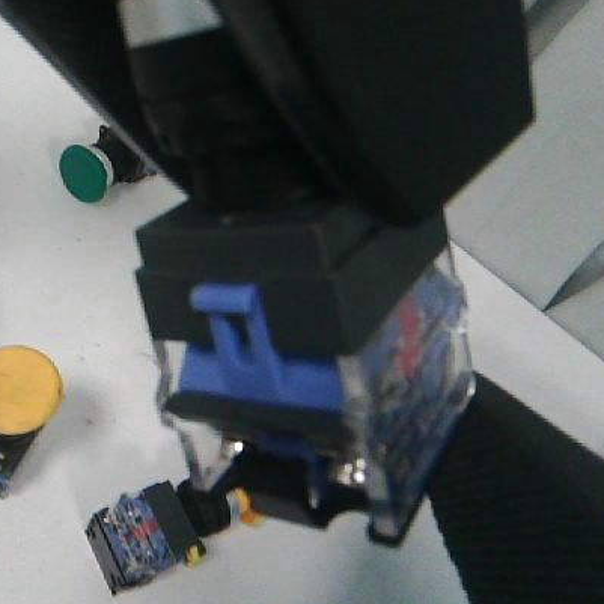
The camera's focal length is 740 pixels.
> Tell me the width of the green button at pixel x=88, y=178 in the real world. Give it in centimetres.
Just about 3.7 cm.
> How far apart, point to point, are the green button at pixel x=88, y=178 and the yellow cap at pixel x=14, y=389 in centimetres?
About 19.2 cm, straight-line.
> Work out how far the yellow cap at pixel x=14, y=389 is from the camera's viewpoint. Give it in centimetres.
It's 30.1 cm away.
